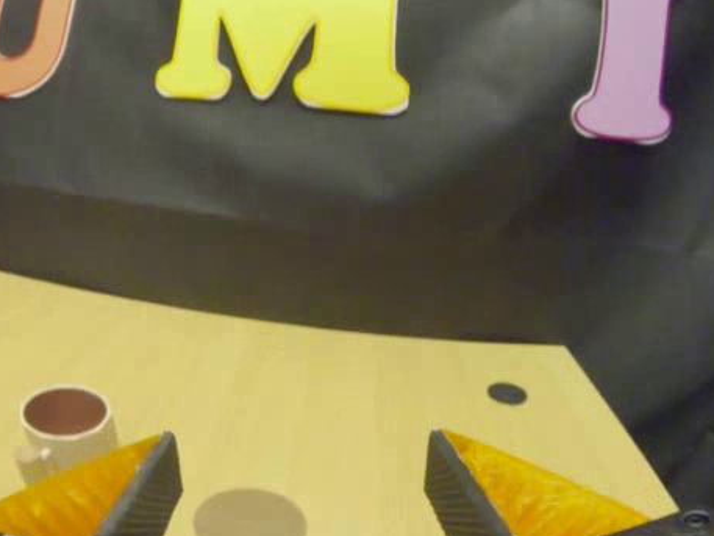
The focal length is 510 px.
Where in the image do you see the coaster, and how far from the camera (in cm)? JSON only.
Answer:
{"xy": [249, 525], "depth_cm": 36.9}

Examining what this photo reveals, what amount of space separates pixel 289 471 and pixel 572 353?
1.618 ft

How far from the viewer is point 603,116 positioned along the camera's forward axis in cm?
57.1

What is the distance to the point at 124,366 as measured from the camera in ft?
1.79

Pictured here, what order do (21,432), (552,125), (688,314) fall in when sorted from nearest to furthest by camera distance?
(21,432) < (552,125) < (688,314)

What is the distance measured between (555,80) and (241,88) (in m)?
0.42

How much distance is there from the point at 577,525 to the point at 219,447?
0.43 metres

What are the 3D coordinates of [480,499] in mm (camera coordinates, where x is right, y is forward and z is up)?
(32, 113, -67)

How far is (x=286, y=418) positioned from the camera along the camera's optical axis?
0.52 m

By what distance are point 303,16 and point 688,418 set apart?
98.7 cm

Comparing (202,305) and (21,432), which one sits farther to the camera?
(202,305)

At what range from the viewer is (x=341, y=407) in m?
0.55

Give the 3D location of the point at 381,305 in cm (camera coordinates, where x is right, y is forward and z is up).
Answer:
(3.6, 70.5, -6.0)

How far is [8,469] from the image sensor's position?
358 millimetres

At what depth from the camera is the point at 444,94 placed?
600 millimetres

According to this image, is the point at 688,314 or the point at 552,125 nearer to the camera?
the point at 552,125

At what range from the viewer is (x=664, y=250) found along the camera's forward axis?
2.098 feet

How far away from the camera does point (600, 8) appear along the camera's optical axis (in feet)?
1.73
